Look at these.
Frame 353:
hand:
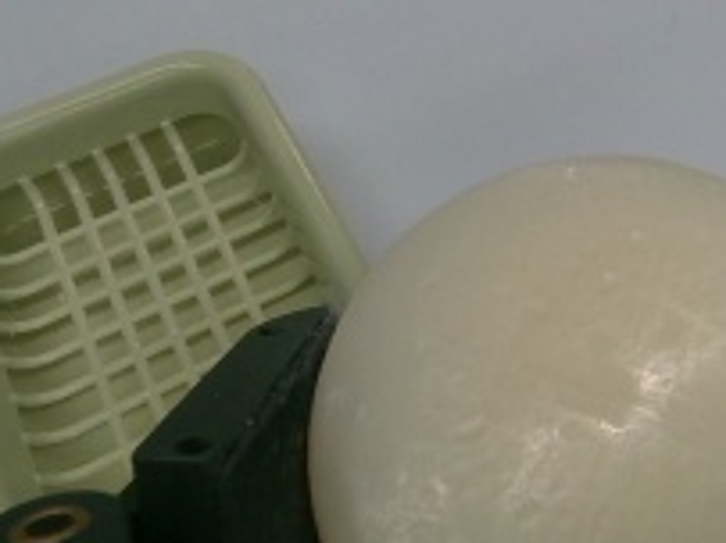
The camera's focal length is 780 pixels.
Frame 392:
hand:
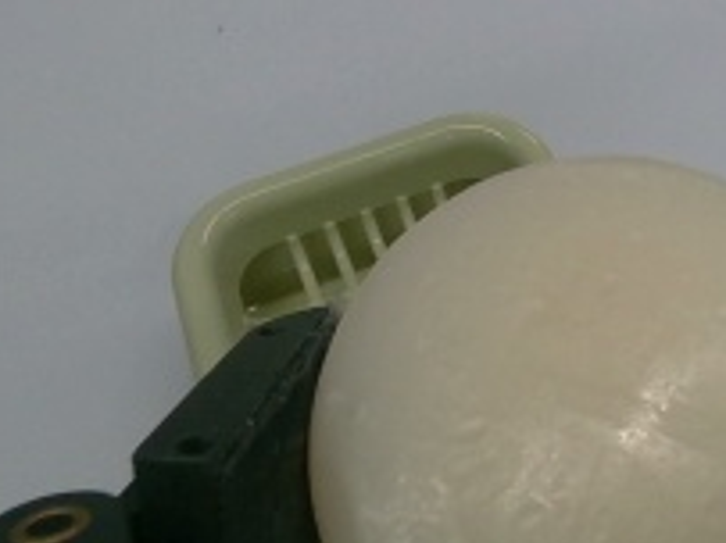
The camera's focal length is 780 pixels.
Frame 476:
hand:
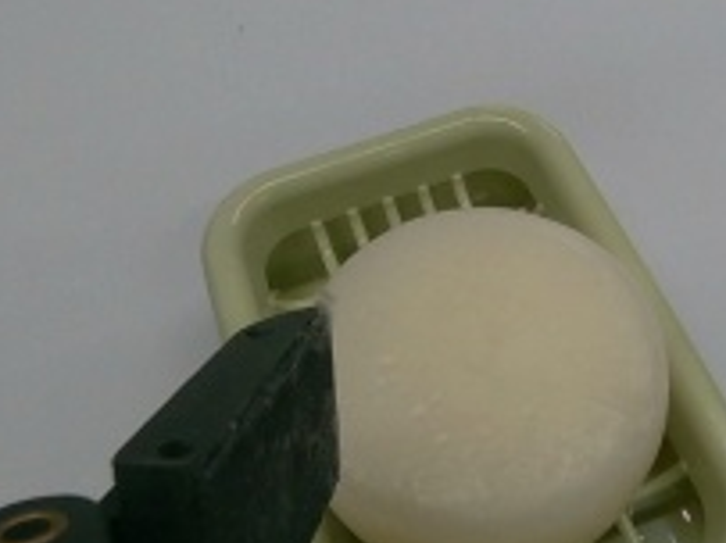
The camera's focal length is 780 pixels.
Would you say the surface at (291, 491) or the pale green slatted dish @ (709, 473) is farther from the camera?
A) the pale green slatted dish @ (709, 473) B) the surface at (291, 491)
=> A)
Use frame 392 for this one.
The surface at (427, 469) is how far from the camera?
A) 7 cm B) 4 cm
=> A)
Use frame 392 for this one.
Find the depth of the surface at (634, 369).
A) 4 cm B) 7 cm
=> B)
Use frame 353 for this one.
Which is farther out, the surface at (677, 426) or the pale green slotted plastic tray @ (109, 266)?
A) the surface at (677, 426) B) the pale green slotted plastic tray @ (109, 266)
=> B)
